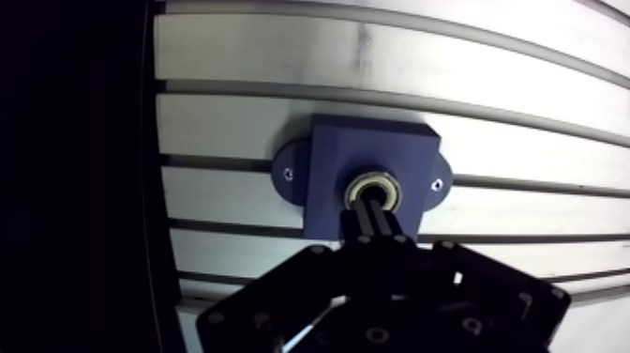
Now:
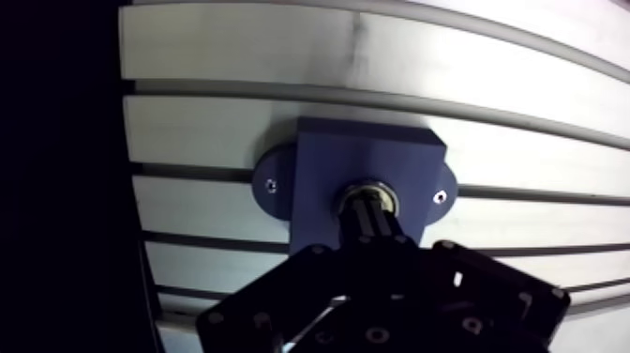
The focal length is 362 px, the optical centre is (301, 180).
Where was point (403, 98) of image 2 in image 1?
[403, 97]
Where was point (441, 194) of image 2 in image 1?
[437, 182]
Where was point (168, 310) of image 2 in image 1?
[187, 295]
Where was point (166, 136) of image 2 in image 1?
[194, 131]
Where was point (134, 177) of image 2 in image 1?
[163, 168]
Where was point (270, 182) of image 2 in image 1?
[287, 171]
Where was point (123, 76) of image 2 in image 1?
[156, 76]
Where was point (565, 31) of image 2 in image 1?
[548, 36]
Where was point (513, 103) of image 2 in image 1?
[501, 101]
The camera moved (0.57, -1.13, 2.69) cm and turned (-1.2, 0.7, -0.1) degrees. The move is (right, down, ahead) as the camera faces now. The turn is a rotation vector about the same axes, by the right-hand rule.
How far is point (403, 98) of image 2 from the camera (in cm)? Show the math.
In image 1: (403, 97)
Lens distortion: small
Corrected for the turn = (403, 97) rotated by (1.2, -0.7, 0.1) degrees = (399, 89)
Disparity in y = 89 - 98 = -9 px, too small to triangulate
Depth by eye ≈ 18.9 cm
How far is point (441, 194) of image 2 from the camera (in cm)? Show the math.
In image 1: (437, 182)
Lens distortion: too large to triangulate
Depth by eye ≈ 20.2 cm
